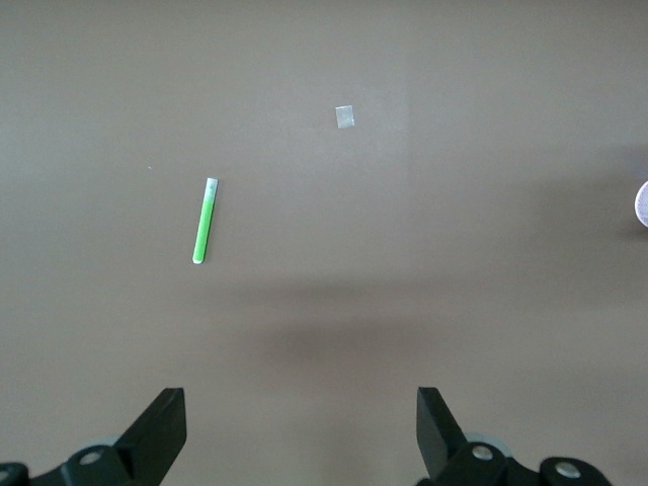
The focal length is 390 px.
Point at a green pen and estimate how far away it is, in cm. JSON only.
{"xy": [205, 220], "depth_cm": 58.9}
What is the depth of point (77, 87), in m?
0.575
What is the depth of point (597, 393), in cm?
61.1
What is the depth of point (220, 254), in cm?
60.3
